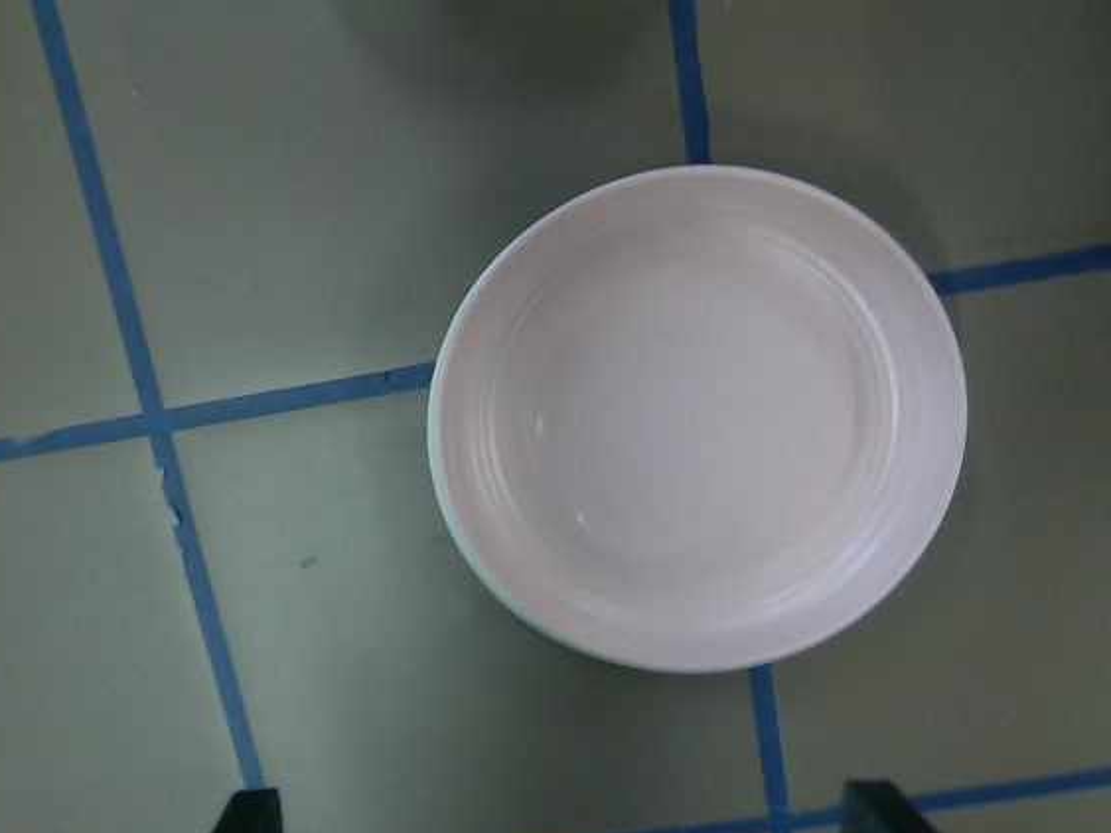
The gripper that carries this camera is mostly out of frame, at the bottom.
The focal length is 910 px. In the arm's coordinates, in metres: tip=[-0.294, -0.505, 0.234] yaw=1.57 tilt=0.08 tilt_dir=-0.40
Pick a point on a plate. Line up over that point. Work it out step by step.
Plate: pixel (697, 413)
Going straight down, the gripper lands at: (534, 510)
Error right in the image: about 0.069 m
Error up in the image: about 0.040 m
Image right, in the arm's axes = (cos(yaw), sin(yaw)) = (cos(1.57), sin(1.57)) = (0.001, 1.000)
Image up, in the arm's axes = (-sin(yaw), cos(yaw)) = (-1.000, 0.001)
Move = error right * image right + error up * image up = 0.069 * (0.001, 1.000) + 0.040 * (-1.000, 0.001) = (-0.040, 0.069) m
Target = tip + move = (-0.294, -0.505) + (-0.040, 0.069) = (-0.334, -0.436) m
Length of the move = sqrt((-0.040)^2 + 0.069^2) = 0.080 m
Lined up before the move (within 0.02 m)? 0.080 >= 0.02, so no
